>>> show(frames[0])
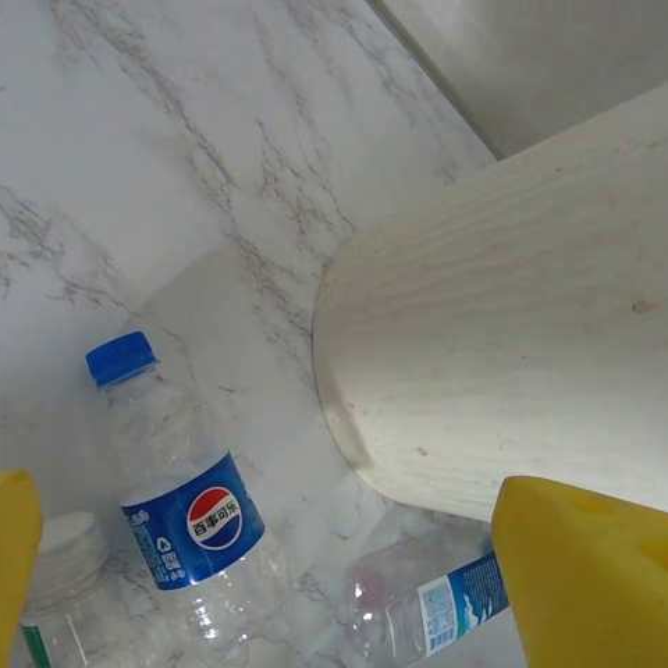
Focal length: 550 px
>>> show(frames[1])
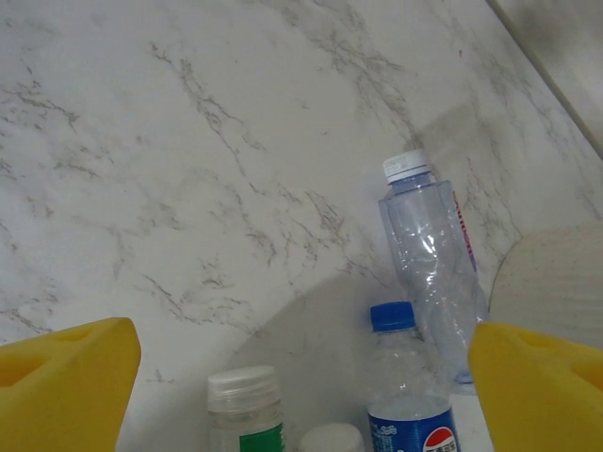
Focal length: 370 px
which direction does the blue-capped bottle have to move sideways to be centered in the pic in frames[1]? Left.
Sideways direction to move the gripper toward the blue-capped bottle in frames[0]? Left.
